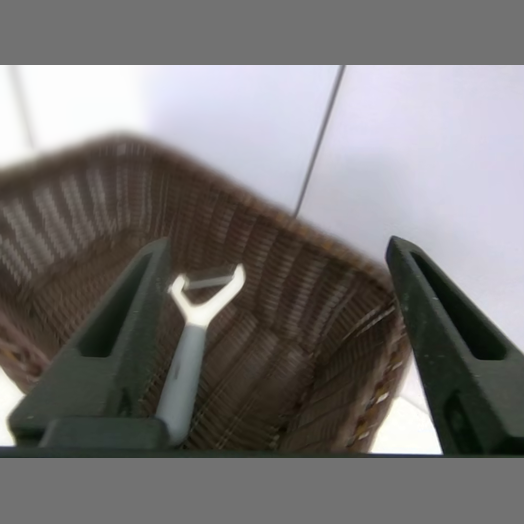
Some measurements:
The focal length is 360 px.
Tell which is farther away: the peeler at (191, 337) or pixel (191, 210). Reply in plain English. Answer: Pixel (191, 210) is the more distant one.
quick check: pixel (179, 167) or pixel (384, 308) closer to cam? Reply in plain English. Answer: Pixel (384, 308), it seems.
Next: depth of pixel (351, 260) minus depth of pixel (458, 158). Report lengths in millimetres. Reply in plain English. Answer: Pixel (351, 260) is 55 mm farther back.
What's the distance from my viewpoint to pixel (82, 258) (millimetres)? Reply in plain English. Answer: Roughly 319 mm from the viewpoint.
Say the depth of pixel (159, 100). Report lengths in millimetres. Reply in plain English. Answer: I'd estimate 314 mm.
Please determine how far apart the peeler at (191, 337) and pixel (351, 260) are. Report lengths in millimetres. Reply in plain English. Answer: They're about 128 mm apart.
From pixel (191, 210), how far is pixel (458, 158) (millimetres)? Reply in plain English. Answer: I get 208 mm.
